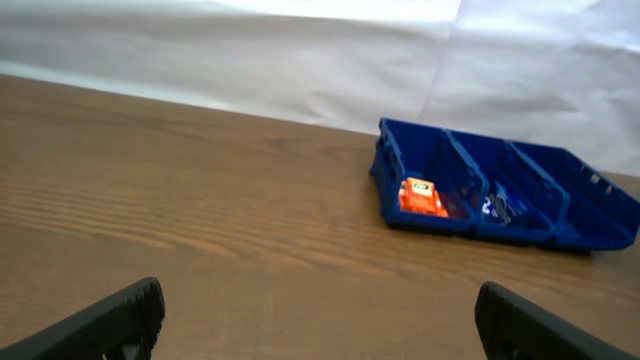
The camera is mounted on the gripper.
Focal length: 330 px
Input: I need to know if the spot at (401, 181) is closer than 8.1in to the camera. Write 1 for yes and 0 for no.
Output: 0
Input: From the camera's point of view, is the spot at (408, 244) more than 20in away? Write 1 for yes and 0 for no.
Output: 0
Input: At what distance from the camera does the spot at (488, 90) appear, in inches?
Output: 22.1in
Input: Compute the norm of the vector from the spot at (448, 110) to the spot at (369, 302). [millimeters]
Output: 419mm
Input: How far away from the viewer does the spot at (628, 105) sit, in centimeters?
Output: 57.4cm
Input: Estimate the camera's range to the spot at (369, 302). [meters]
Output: 0.296m
